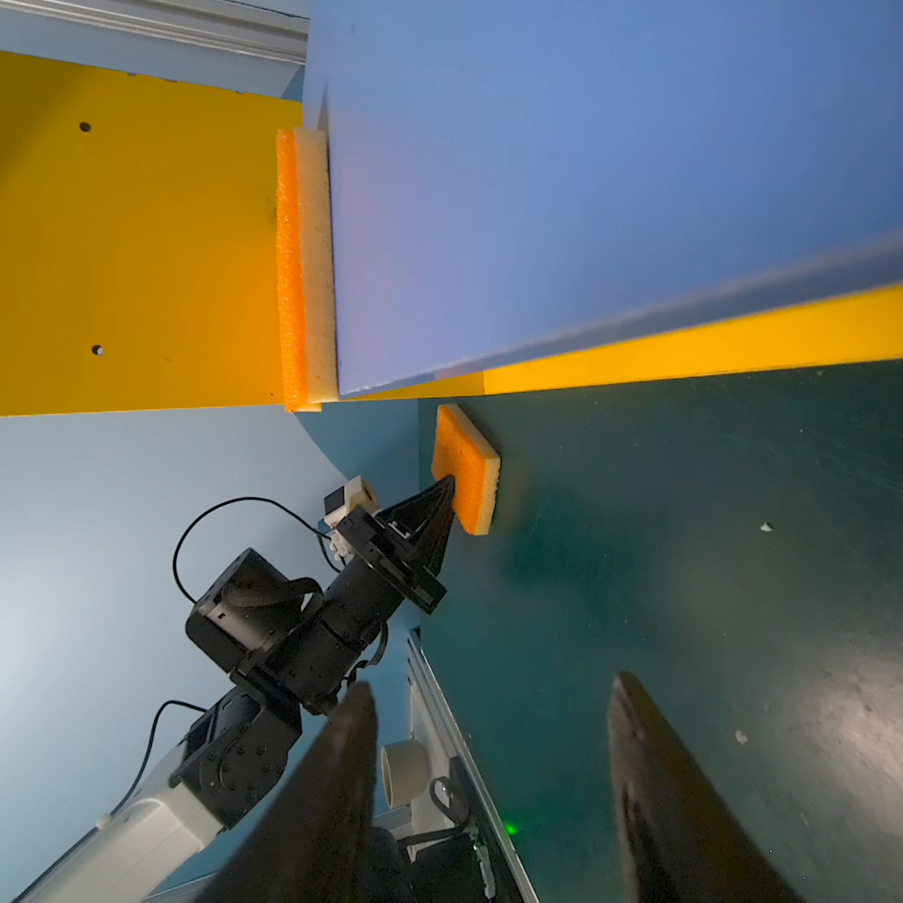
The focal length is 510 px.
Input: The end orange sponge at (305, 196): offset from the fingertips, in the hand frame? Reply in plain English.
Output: The gripper-frame move from the fingertips to the end orange sponge at (305, 196) is 7.6 centimetres to the left, 6.7 centimetres up and 18.2 centimetres forward.
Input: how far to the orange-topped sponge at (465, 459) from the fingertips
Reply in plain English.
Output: The straight-line distance between the gripper tips and the orange-topped sponge at (465, 459) is 35.0 centimetres.
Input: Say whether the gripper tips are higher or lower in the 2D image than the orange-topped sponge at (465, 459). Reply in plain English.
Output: The gripper tips are lower in the 2D image.
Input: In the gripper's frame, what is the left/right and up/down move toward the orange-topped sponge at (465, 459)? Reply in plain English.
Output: To line the gripper up with the orange-topped sponge at (465, 459) in its own frame, it should move 1.0 centimetres to the left and 14.5 centimetres down.
